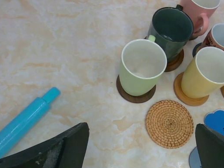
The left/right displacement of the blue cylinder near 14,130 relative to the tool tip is 21.8 centimeters left.
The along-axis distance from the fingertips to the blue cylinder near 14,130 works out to 9.0 centimeters.
